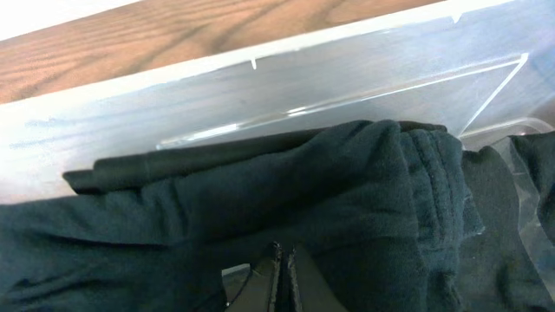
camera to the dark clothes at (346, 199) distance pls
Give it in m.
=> ~0.13 meters.
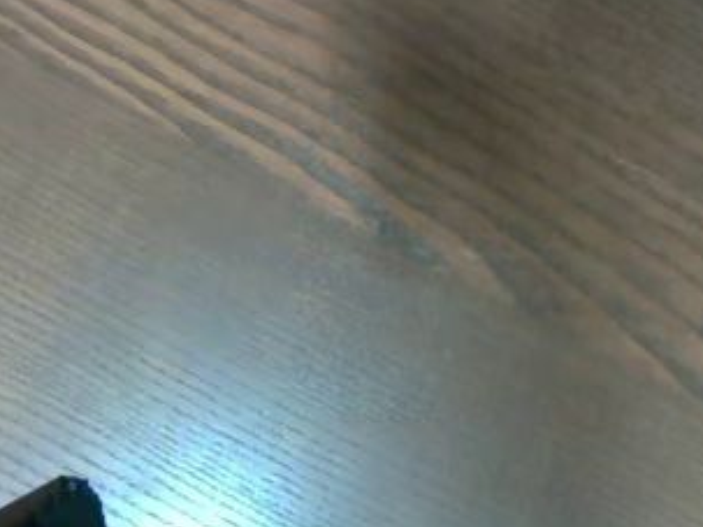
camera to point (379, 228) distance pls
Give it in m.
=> ~0.29 meters.
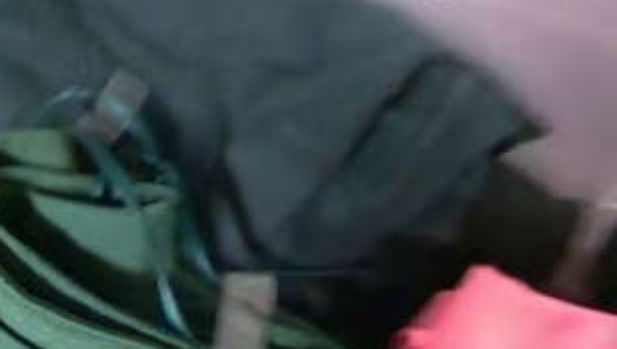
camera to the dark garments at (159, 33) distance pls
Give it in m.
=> ~0.20 meters.
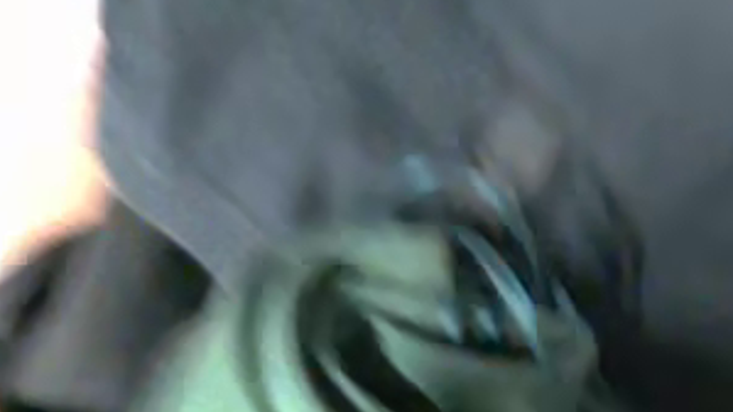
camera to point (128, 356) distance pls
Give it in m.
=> ~0.20 meters.
